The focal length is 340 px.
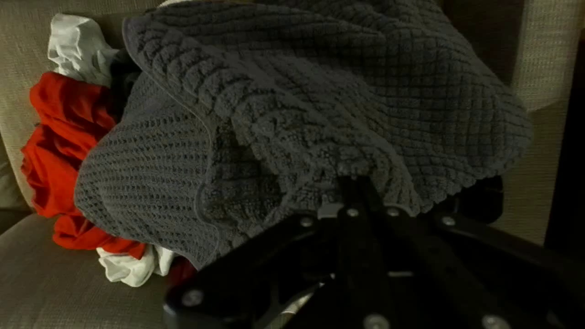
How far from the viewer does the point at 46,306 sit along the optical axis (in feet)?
2.084

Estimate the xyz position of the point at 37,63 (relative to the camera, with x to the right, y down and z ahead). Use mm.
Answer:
(-609, -241, 794)

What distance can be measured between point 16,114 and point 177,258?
601 millimetres

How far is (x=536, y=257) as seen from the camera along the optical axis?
0.100 m

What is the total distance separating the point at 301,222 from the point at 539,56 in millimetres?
586

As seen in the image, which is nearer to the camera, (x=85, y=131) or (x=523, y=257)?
(x=523, y=257)

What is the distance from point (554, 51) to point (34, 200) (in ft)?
3.285

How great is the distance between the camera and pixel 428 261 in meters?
0.093

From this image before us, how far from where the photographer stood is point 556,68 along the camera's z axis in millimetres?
528

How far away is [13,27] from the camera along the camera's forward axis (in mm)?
768

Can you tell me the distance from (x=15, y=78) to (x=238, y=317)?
101.6cm

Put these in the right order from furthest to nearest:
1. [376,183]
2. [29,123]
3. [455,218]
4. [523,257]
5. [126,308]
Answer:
[29,123] → [126,308] → [376,183] → [455,218] → [523,257]

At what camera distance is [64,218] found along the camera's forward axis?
69.4 cm

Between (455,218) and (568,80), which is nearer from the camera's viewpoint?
(455,218)

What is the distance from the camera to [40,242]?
2.495ft

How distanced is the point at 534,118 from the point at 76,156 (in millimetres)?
822

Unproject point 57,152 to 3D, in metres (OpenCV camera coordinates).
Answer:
(-0.460, -0.024, 0.651)

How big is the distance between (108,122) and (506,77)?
0.676m

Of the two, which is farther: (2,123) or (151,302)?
(2,123)

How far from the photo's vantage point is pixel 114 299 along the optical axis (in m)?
0.634

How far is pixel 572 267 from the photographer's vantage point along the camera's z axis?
3.80 inches

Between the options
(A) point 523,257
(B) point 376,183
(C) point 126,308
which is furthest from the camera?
(C) point 126,308

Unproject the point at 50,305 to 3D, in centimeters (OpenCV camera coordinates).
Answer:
(-46.3, 26.6, 63.6)
